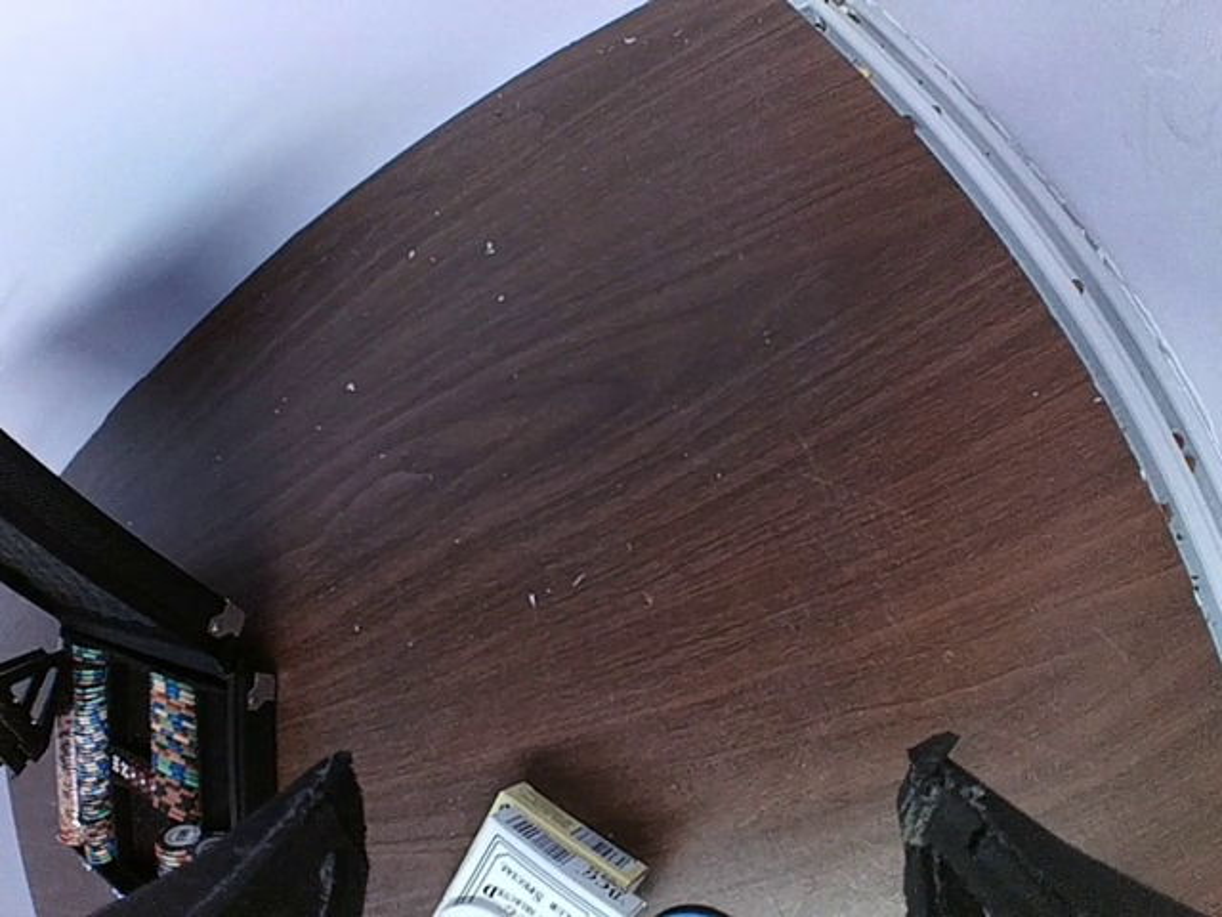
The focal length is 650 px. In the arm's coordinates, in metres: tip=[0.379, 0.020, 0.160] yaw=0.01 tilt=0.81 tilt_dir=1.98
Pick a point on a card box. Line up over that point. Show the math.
Card box: at (545, 870)
Where the gripper would land: (785, 713)
Error right in the image ≈ -0.081 m
Error up in the image ≈ -0.056 m
Image right, in the arm's axes = (cos(yaw), sin(yaw)) = (cos(0.01), sin(0.01)) = (1.000, 0.010)
Image up, in the arm's axes = (-sin(yaw), cos(yaw)) = (-0.010, 1.000)
Move = error right × image right + error up × image up = -0.081 × (1.000, 0.010) + (-0.056) × (-0.010, 1.000) = (-0.080, -0.057) m
Target = tip + move = (0.379, 0.020) + (-0.080, -0.057) = (0.299, -0.037) m
Distance to move = √((-0.080)² + (-0.057)²) = 0.098 m
Lined up before the move (within 0.02 m)? 0.098 ≥ 0.02, so no
